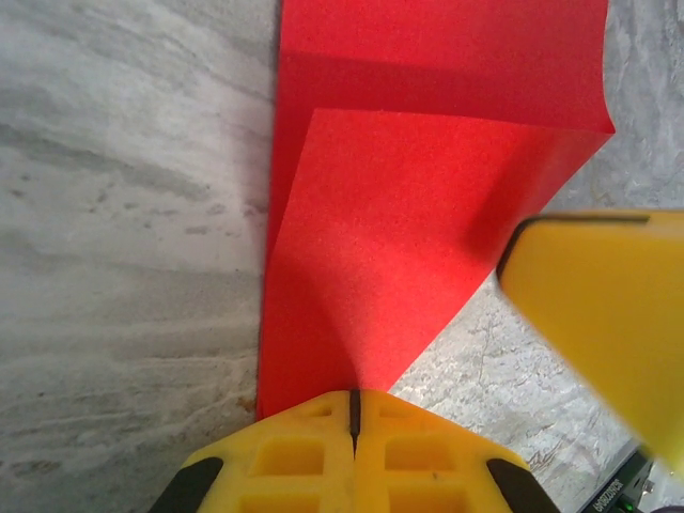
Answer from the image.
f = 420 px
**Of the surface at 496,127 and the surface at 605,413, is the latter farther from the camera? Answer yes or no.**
yes

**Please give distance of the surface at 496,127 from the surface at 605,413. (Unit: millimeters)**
226 mm

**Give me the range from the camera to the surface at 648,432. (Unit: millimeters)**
57 mm

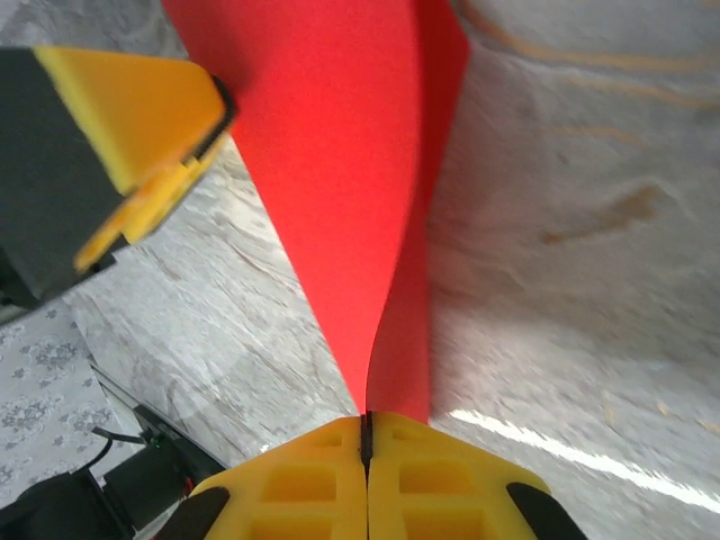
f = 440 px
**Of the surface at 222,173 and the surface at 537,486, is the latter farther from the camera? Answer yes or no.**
no

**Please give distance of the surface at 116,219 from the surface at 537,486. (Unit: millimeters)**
109 mm

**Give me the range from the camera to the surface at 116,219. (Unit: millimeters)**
111 mm

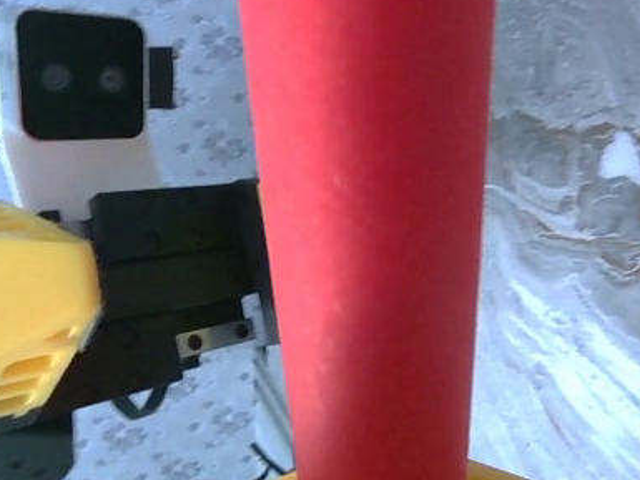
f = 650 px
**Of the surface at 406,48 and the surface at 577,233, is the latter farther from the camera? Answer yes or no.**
yes

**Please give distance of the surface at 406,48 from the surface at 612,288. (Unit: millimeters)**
217 mm

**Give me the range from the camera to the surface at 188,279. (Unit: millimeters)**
236 mm

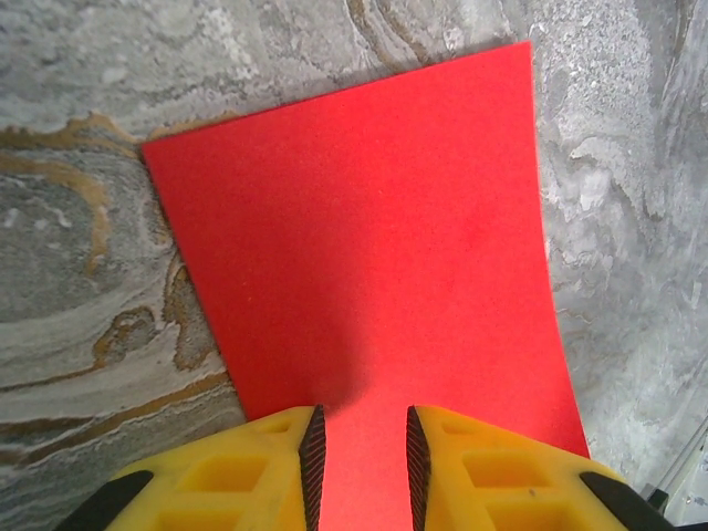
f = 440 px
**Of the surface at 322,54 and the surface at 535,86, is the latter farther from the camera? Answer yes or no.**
yes

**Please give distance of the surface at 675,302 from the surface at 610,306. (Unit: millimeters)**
125 mm

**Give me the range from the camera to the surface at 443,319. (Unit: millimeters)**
115 mm

